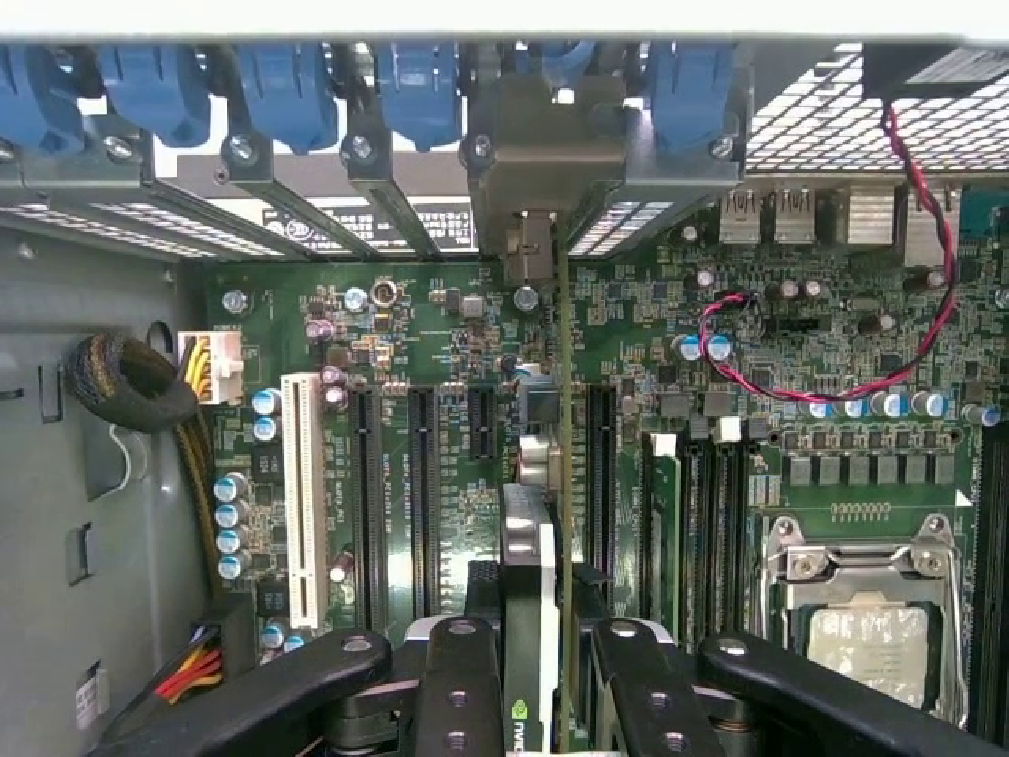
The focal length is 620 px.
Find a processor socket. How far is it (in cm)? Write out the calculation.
Location: (861, 633)
Edges: (755, 621), (960, 619)
Size in pixels = sqrt((960 - 755)**2 + (621 - 619)**2) = 205 px
Actual size ~ 7.4 cm
Distance = focal length * actual size / size in pixels = 620 * 7.4 / 205 = 22.4 cm
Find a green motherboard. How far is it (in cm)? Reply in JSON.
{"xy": [393, 317], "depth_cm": 21.5}
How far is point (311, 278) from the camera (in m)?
0.214
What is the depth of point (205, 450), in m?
0.214
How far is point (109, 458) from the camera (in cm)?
17.2
